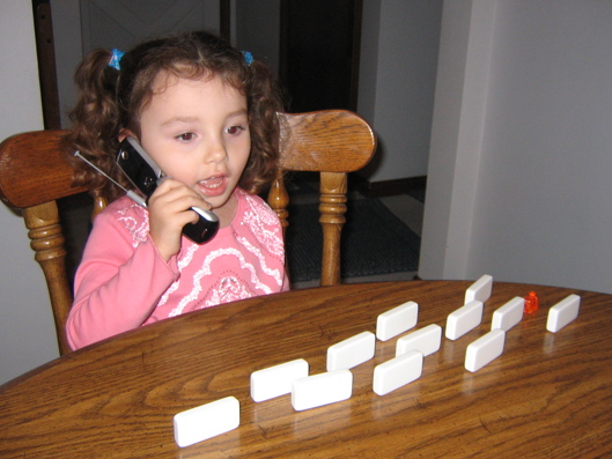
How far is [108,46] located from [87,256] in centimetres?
402

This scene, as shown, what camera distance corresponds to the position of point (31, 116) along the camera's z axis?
1456 mm

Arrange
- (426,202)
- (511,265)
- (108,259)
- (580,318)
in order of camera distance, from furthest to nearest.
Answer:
(426,202)
(511,265)
(108,259)
(580,318)

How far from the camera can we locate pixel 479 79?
1.97 meters

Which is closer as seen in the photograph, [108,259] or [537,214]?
[108,259]

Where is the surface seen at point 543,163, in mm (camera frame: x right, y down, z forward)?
(737, -205, 1766)

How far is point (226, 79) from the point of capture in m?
0.98

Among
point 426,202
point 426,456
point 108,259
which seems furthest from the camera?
point 426,202

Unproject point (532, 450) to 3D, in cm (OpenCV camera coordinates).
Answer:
(20, 19, 50)

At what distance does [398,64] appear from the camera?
137 inches

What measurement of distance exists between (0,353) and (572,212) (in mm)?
1691

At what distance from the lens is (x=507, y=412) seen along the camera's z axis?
55 centimetres

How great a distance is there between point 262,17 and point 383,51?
172 cm

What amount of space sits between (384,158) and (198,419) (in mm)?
3272

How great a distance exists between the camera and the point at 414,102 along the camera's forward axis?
360cm

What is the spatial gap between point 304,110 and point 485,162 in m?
2.61

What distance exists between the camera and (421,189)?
12.5 ft

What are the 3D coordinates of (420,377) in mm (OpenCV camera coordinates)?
(120, 155, 601)

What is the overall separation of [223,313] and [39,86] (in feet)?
3.44

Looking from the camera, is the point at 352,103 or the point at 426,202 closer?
the point at 426,202

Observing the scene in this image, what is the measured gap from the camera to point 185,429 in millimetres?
488

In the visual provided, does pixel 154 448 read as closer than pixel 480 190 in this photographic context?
Yes

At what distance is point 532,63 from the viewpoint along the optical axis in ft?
5.79
